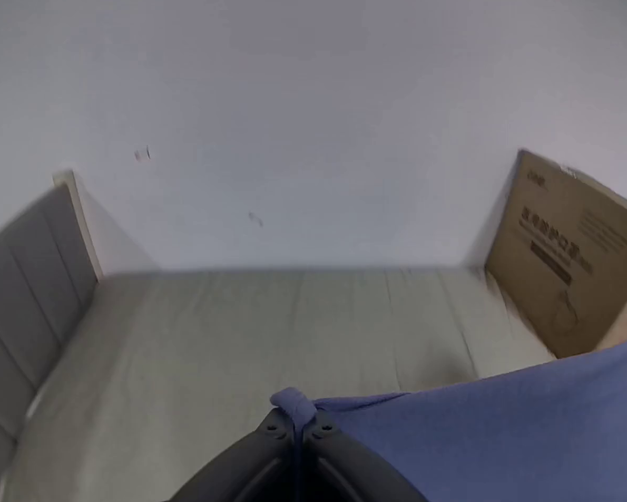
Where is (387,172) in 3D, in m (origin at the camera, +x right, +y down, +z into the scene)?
(0.231, -0.247, 0.905)

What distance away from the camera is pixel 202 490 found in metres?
0.053

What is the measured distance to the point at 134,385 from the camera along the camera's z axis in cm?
55.6

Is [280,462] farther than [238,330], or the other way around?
[238,330]

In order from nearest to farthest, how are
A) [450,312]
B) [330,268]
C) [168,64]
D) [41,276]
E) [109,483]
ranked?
[109,483] → [41,276] → [168,64] → [450,312] → [330,268]

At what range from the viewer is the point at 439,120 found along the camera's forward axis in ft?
2.733

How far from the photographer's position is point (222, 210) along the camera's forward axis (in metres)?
0.894

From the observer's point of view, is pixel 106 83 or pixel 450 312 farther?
pixel 450 312

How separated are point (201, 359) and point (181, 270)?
41.0cm

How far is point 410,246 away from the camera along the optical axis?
105.6cm

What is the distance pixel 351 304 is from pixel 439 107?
0.666 meters

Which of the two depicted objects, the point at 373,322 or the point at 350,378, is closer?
the point at 350,378

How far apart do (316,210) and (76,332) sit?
32.58 inches

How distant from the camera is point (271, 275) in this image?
0.975m

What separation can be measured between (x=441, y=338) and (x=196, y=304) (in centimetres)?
71.4

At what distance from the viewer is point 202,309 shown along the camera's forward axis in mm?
802

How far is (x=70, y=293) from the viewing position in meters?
0.696

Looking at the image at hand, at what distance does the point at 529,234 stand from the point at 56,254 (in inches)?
59.10

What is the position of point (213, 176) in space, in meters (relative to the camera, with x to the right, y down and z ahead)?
(-0.291, -0.225, 0.839)

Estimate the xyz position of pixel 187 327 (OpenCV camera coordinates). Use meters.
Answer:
(-0.340, 0.201, 0.739)

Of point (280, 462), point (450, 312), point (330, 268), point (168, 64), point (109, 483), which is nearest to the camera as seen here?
point (280, 462)

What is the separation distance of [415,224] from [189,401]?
88.1cm

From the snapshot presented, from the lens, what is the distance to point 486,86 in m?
0.780
